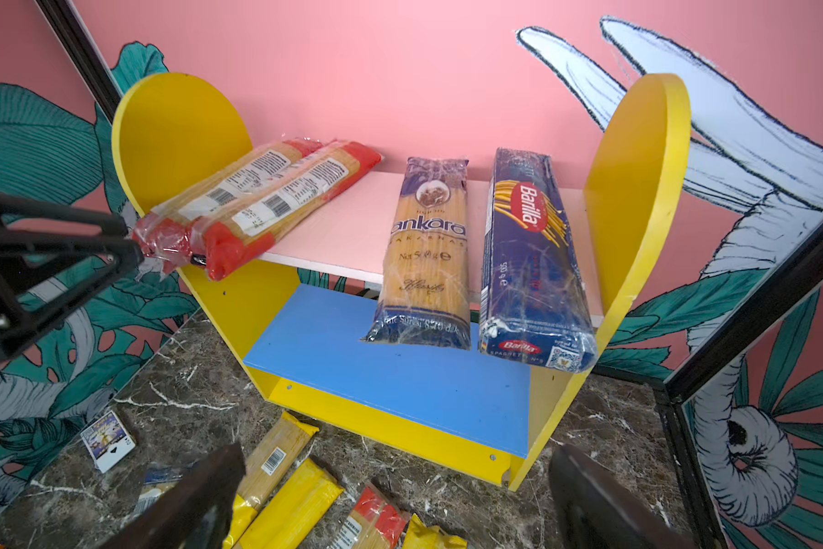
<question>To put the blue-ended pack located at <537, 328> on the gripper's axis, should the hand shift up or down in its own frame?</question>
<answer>down</answer>
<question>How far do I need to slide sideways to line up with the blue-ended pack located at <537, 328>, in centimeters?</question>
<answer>right 9.1 centimeters</answer>
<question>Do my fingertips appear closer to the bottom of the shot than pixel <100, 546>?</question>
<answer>no</answer>
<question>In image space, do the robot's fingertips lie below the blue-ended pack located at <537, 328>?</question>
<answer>yes</answer>
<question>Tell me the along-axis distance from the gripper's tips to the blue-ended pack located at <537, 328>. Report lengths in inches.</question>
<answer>4.1 inches</answer>
